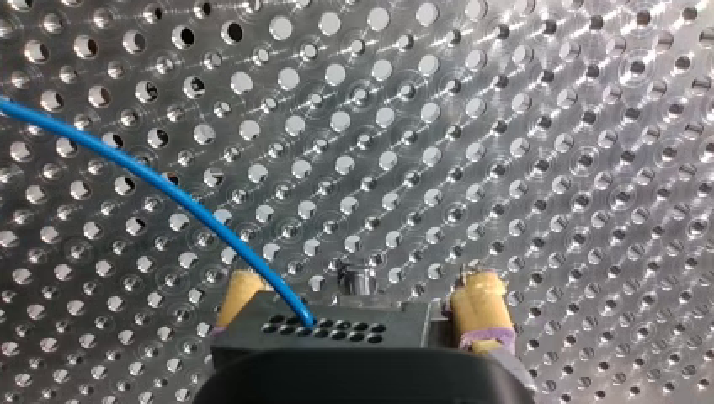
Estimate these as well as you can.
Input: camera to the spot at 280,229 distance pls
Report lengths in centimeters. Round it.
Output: 26 centimeters.
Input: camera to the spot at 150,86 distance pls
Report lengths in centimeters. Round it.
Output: 23 centimeters.
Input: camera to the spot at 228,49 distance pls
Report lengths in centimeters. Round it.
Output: 22 centimeters.
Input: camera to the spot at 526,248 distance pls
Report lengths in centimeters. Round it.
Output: 27 centimeters.
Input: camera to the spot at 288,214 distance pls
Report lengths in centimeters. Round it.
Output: 26 centimeters.
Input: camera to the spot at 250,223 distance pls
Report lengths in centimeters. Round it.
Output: 26 centimeters.
